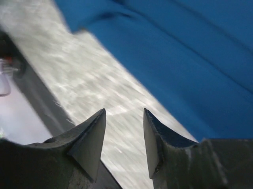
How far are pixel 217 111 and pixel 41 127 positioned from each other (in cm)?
48.5

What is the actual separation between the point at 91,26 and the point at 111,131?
8.10 inches

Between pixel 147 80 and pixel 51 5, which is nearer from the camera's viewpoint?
pixel 147 80

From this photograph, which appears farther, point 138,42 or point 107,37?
point 107,37

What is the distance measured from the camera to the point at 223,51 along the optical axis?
0.18m

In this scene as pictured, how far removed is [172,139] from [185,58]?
0.514 ft

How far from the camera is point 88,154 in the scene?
90 mm

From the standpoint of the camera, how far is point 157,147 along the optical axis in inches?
2.88

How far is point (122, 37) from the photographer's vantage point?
24.6 cm

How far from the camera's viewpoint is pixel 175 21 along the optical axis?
19.9 cm

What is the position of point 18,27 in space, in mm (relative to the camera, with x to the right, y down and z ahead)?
(-288, -173, 400)

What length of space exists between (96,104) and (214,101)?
217mm

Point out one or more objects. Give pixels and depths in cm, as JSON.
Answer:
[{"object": "blue cloth", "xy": [189, 59], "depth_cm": 20.4}]

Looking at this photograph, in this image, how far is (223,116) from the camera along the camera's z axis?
0.664 feet

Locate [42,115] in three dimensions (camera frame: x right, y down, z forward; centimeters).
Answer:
(-25.4, 6.4, 44.9)

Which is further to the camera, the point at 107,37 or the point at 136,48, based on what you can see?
the point at 107,37

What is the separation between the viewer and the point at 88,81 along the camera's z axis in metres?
0.32

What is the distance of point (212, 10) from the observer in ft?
0.57
